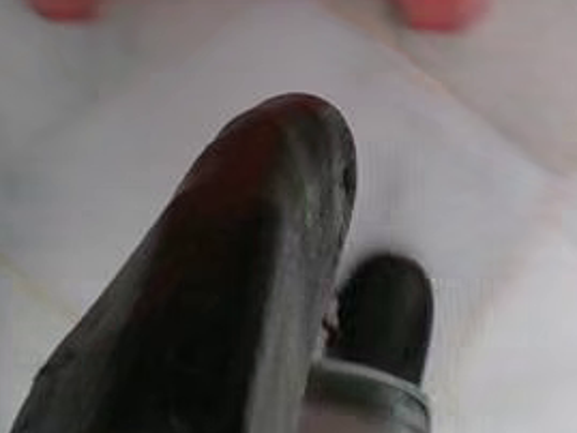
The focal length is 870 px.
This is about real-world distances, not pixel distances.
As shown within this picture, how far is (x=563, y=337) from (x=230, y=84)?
0.311 metres

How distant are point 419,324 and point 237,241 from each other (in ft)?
1.852

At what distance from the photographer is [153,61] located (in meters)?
0.651

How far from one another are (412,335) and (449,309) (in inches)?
1.97

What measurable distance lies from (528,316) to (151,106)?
320 millimetres

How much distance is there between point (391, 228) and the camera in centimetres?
64.5

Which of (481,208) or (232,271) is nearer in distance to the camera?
(232,271)

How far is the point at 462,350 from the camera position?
0.646m

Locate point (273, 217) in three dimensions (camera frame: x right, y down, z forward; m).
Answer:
(-0.001, 0.000, 0.072)

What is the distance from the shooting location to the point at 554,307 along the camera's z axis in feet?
2.095

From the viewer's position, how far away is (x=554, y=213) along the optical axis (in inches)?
24.96

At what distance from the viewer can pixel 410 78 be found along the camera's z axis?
24.98 inches

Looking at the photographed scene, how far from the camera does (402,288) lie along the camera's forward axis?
626mm

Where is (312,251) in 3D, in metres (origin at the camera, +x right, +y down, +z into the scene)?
(0.002, 0.003, 0.084)

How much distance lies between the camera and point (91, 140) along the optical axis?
2.158 feet

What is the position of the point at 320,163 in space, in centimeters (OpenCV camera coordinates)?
(0.3, -0.5, 8.7)

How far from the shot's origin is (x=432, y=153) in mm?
638

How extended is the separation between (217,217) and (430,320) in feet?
1.899

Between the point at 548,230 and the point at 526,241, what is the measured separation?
0.018 metres
